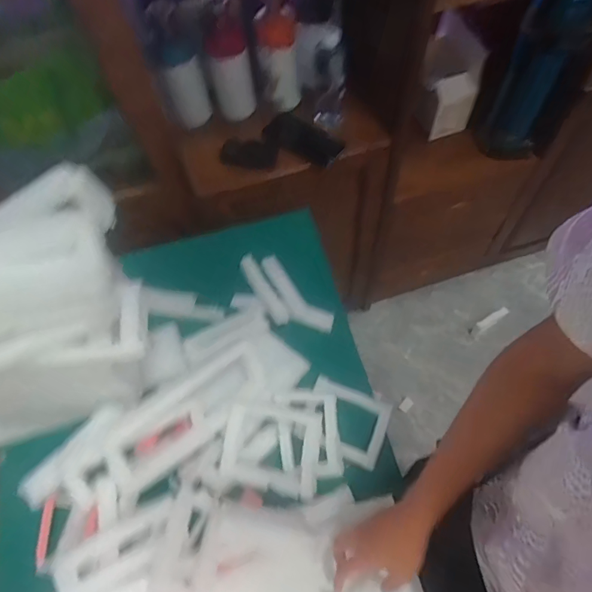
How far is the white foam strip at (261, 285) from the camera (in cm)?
76.5
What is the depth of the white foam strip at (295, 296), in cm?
76.6
